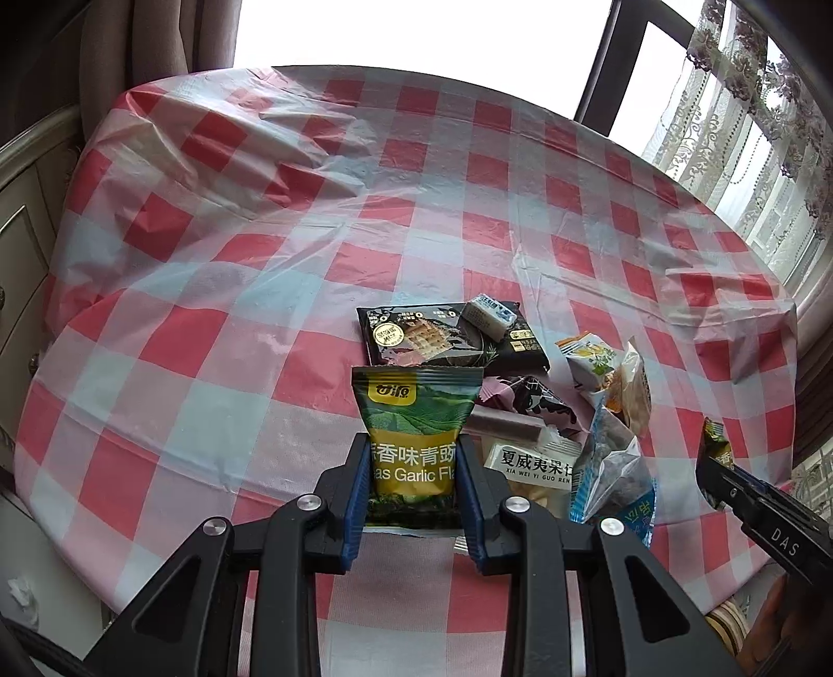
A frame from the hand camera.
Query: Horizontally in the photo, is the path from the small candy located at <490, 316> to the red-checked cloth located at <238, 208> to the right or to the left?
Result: left
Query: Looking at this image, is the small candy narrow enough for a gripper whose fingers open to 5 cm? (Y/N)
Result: Y
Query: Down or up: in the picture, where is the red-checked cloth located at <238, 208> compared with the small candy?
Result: up
